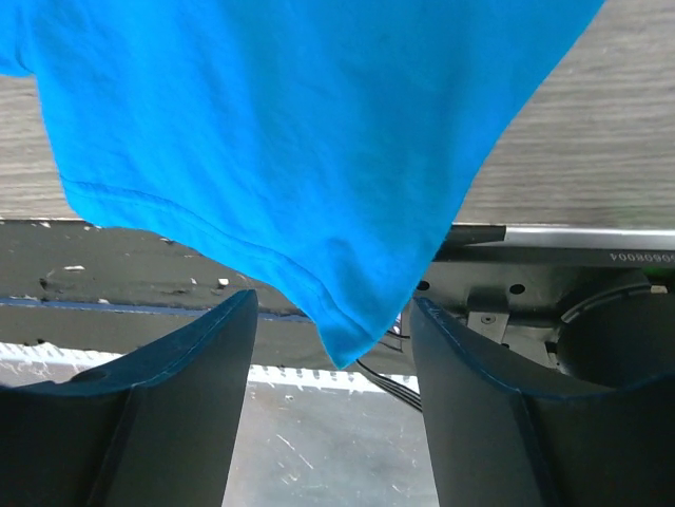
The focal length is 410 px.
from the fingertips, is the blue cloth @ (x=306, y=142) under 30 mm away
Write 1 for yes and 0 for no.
0
